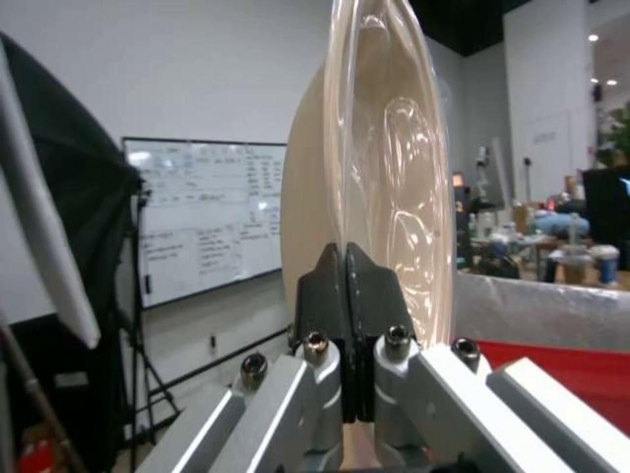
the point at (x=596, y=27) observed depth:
4.746 meters.
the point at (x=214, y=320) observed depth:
2.769 meters.
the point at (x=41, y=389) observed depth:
1.986 meters.
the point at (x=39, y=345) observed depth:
2.013 meters.
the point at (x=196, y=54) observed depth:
2.641 meters.
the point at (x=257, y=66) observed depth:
3.047 meters.
